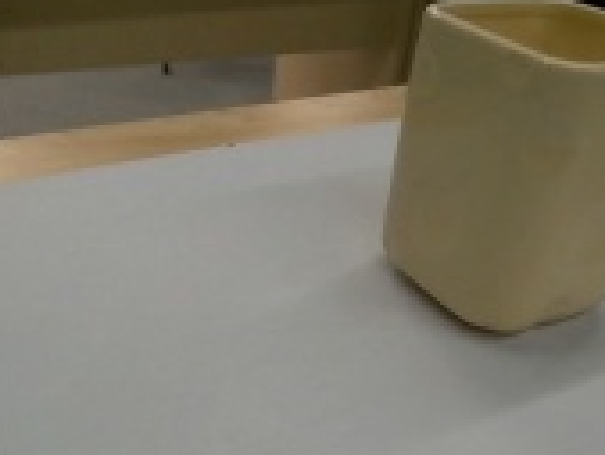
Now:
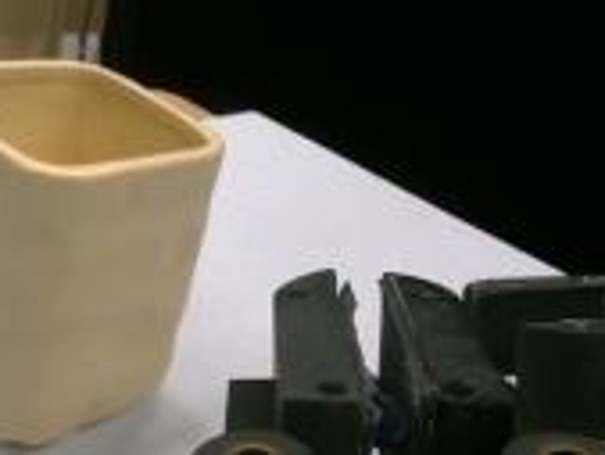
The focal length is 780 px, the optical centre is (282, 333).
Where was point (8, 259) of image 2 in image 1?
[517, 150]
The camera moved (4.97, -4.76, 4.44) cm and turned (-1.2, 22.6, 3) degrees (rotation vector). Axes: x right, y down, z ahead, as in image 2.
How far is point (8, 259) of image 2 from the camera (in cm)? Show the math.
In image 1: (517, 150)
Lens distortion: small
With the camera's turn undone = (517, 150) rotated by (1.2, -22.6, -3) degrees = (193, 136)
Disparity in x = 193 − 8 = 185 px
Pixels from centre = 193 − 282 = -89 px
Depth = (focal length × move right − pixels from centre × move ahead) / disparity = (780 × 4.97 − (-89) × 4.44) / 185 = (3876.6 − (-395.16)) / 185 = 4271.76 / 185 = 23.1 cm
